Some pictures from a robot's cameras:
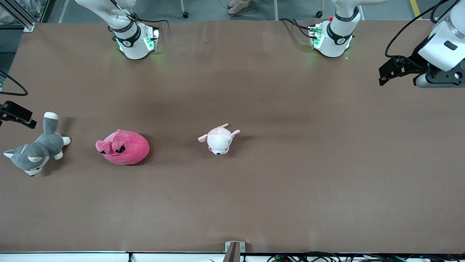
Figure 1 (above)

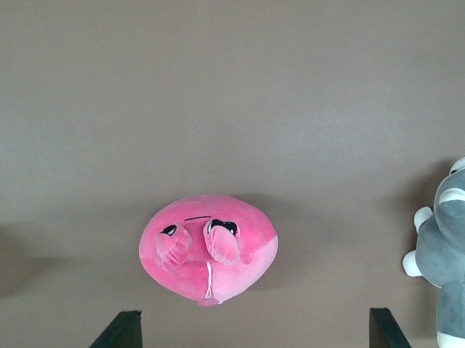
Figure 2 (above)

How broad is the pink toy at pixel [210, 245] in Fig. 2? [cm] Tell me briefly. roughly 16.2cm
